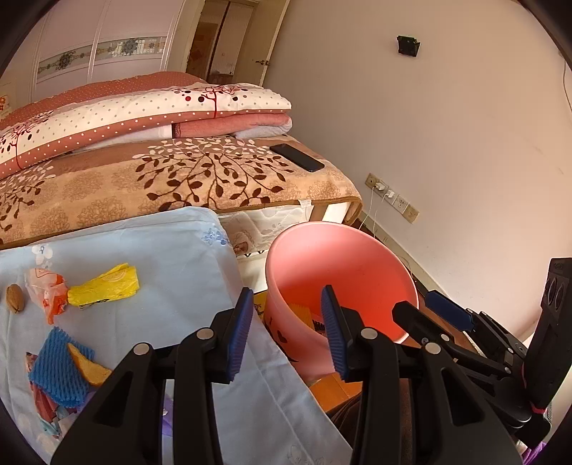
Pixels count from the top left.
How much distance lies between the point at (141, 86) and the point at (283, 103), point to point, in centimeters?

99.0 cm.

which of the point at (269, 244) and the point at (418, 140) does the camera see from farther away

The point at (418, 140).

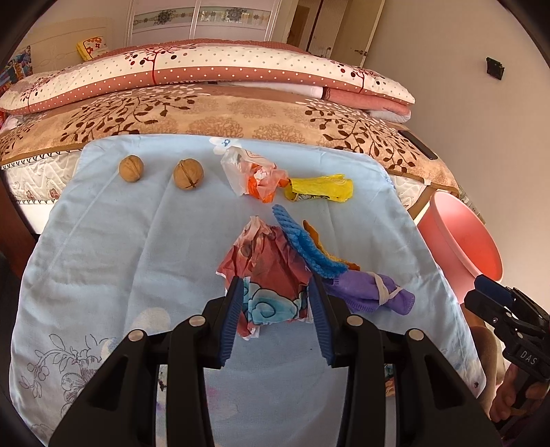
How much distance lies between the point at (329, 298) and the point at (352, 208), point to point, in centimeters?

20.2 cm.

which of the point at (121, 261) and the point at (358, 243) does the camera see from farther away

The point at (358, 243).

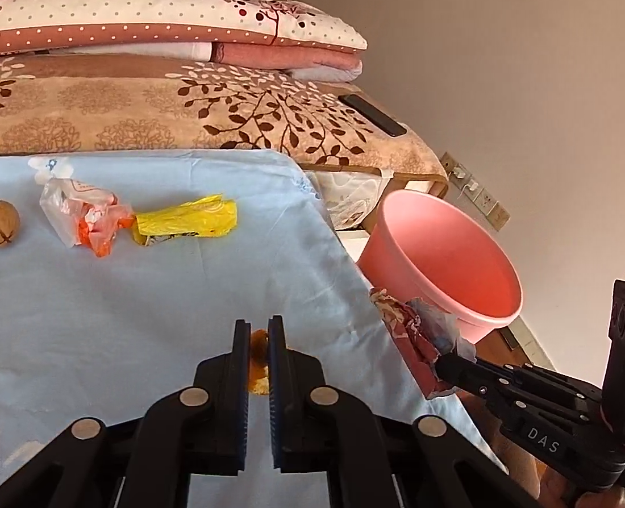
How much distance lies between the point at (350, 196) and the point at (408, 312), point to point, in centimeters?

45.8 cm.

which of the point at (350, 196) and the point at (420, 252) does the camera see from farther away

The point at (350, 196).

